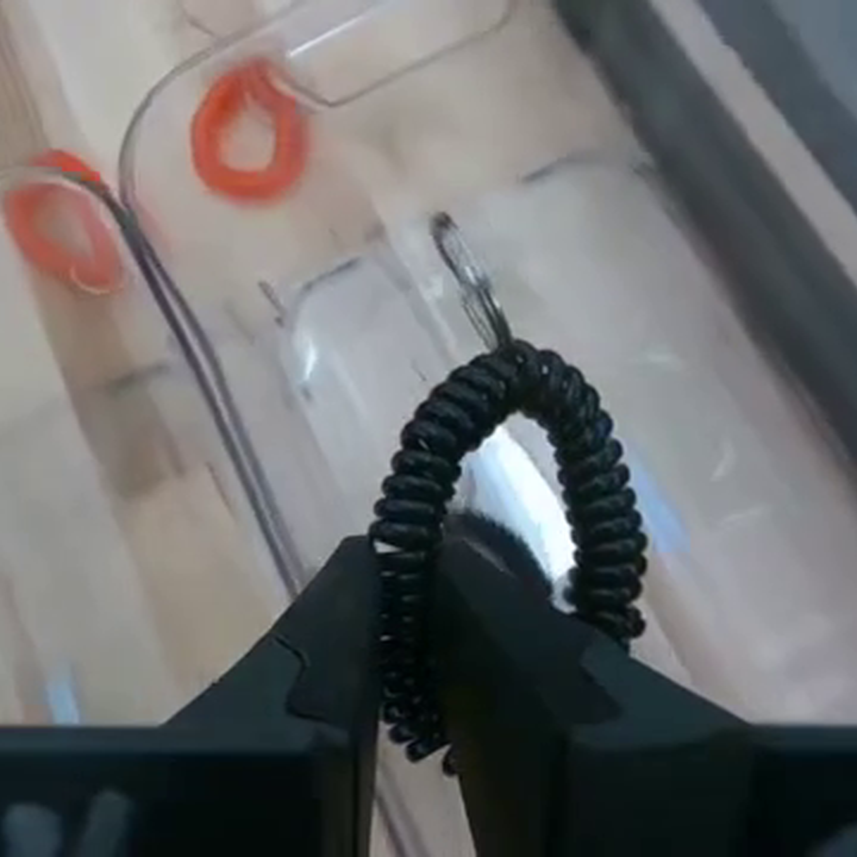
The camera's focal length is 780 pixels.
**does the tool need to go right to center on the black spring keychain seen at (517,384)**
Yes.

